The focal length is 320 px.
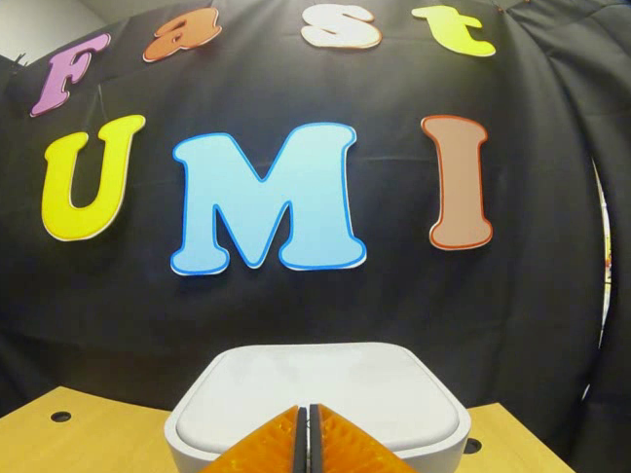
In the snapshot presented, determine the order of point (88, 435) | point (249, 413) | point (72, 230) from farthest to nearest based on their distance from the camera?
point (72, 230) → point (88, 435) → point (249, 413)

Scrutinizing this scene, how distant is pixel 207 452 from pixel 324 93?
0.630m

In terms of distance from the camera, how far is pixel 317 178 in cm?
52.4

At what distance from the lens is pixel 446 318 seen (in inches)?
21.90

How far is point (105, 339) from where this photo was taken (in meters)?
0.529

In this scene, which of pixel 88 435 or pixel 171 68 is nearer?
pixel 88 435

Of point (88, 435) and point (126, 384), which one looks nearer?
point (88, 435)

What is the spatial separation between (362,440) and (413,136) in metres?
0.569

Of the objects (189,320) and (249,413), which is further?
(189,320)

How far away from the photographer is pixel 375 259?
1.753 feet

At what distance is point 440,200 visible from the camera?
0.544m

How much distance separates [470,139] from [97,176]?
2.562ft

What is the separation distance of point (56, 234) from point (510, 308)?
1.024 meters

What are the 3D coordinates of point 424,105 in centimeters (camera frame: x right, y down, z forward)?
(21.8, -30.8, 55.2)

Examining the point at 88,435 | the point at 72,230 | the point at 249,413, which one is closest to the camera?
the point at 249,413

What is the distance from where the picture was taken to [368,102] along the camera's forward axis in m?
0.551

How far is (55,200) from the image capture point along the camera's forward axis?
1.716 ft

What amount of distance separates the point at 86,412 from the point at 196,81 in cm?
86.0

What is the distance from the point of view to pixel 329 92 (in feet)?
1.816

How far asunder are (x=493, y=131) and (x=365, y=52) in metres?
0.335

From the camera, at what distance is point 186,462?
0.114 meters

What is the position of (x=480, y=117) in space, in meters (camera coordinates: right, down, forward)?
(0.351, -0.304, 0.554)

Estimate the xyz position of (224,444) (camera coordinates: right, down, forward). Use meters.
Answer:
(-0.049, 0.124, 0.124)
